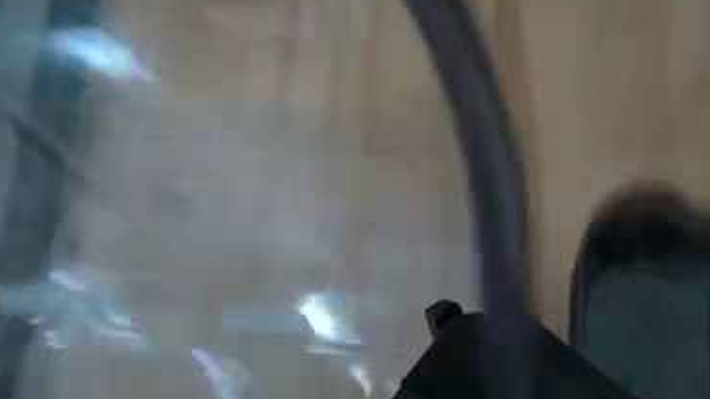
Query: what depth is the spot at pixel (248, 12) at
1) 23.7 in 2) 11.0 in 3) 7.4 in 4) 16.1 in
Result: 4) 16.1 in
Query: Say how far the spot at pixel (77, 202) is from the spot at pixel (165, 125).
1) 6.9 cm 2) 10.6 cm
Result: 1) 6.9 cm
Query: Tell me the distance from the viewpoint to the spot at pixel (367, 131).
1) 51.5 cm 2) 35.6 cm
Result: 2) 35.6 cm
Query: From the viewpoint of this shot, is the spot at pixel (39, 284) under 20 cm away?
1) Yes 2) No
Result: 2) No
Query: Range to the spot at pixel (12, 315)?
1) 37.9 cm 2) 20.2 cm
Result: 1) 37.9 cm
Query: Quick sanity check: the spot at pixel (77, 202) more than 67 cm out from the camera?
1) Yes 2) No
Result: 2) No
